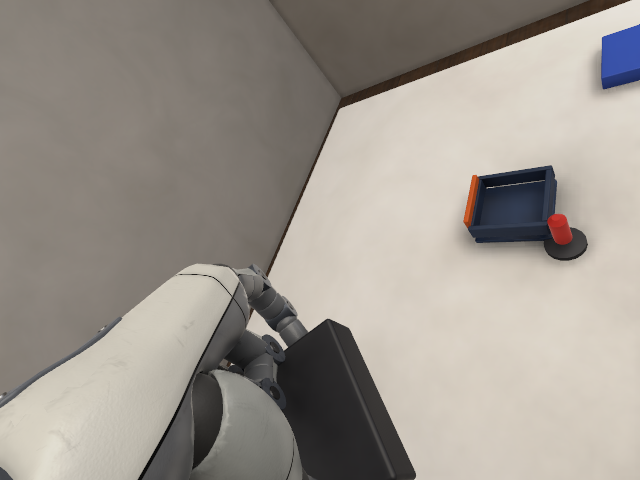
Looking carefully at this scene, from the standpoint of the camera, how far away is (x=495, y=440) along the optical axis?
0.449 meters

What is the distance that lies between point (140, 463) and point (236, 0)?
8.727 ft

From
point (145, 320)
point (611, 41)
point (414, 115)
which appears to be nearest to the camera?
point (145, 320)

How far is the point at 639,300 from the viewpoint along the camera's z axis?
43.5cm

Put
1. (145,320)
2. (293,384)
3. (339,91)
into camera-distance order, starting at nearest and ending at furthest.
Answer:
(145,320), (293,384), (339,91)

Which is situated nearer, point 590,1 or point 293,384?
point 293,384

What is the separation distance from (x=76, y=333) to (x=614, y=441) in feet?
5.837

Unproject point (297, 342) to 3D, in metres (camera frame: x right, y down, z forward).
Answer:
(-0.012, 0.053, 0.188)

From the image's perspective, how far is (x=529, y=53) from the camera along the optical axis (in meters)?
0.769

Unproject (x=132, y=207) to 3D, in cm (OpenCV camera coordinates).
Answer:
(-89.3, -15.5, 171.6)

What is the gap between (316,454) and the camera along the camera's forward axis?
15.6 cm

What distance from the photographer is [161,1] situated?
1860mm

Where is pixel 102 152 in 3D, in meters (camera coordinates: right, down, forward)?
(-0.984, -0.396, 1.631)

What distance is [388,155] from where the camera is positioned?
879 mm

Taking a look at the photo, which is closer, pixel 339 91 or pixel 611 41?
pixel 611 41

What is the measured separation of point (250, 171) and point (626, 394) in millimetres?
2076

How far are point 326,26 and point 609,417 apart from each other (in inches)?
103.05

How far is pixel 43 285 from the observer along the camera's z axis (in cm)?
145.5

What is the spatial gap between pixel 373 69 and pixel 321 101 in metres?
0.439

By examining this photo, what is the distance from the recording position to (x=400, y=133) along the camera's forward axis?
0.896m

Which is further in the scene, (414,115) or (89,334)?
(89,334)

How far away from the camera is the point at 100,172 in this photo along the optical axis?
162.2 centimetres

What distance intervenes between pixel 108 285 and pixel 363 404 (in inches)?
69.76
